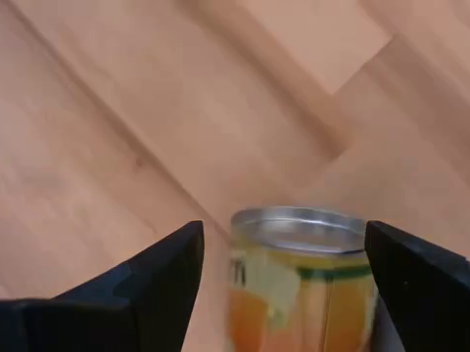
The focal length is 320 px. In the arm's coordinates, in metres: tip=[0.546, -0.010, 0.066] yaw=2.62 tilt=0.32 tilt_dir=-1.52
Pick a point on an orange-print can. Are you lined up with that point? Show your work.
Orange-print can: at (304, 288)
Spot straight below the gripper: (298, 209)
Error right in the image ~ 0.005 m
Error up in the image ~ -0.020 m
Image right, in the arm's axes = (cos(yaw), sin(yaw)) = (cos(2.62), sin(2.62)) = (-0.867, 0.498)
Image up, in the arm's axes = (-sin(yaw), cos(yaw)) = (-0.498, -0.867)
Move = error right * image right + error up * image up = 0.005 * (-0.867, 0.498) + (-0.020) * (-0.498, -0.867) = (0.006, 0.020) m
New position = tip + move = (0.546, -0.010) + (0.006, 0.020) = (0.552, 0.010) m
Distance to move = sqrt(0.006**2 + 0.020**2) = 0.021 m
Lined up (within 0.02 m)? 0.021 >= 0.02, so no
